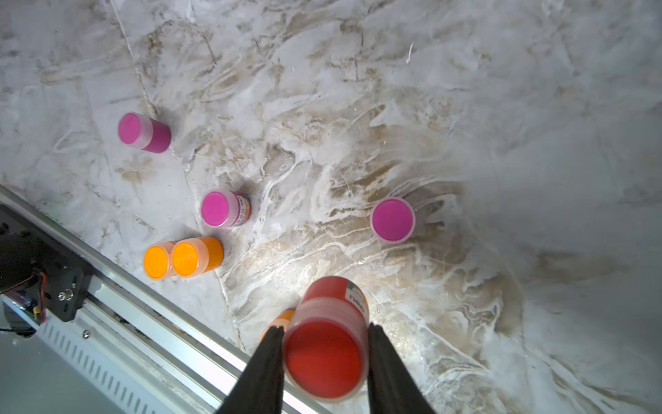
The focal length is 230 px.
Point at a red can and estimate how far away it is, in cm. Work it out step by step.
Location: (325, 341)
Endpoints: (284, 338), (367, 339)
Size in pixels = sqrt((367 - 284)^2 + (339 - 338)^2) = 83 px
Physical size: about 3.0 cm
Distance from the camera = focal length * physical size / size in pixels = 230 * 3.0 / 83 = 8.3 cm
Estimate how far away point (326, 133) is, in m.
0.221
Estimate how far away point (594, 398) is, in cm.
16.8
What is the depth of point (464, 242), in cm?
19.1
